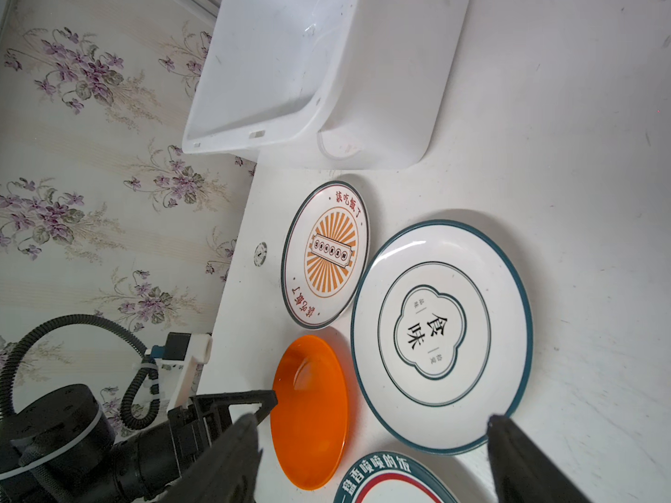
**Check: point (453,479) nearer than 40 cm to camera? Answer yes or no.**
Yes

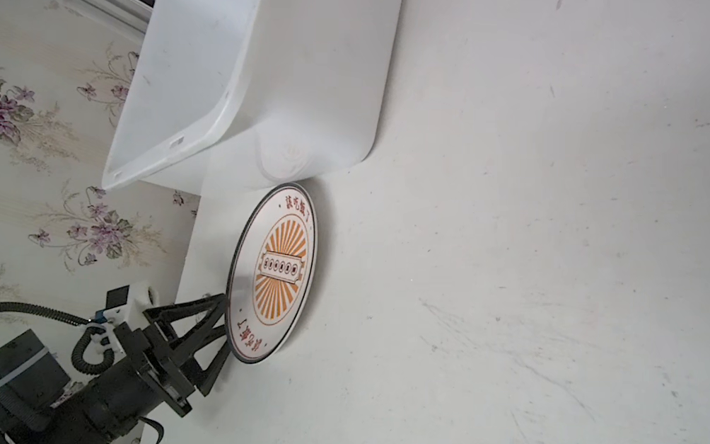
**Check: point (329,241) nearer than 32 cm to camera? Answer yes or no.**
No

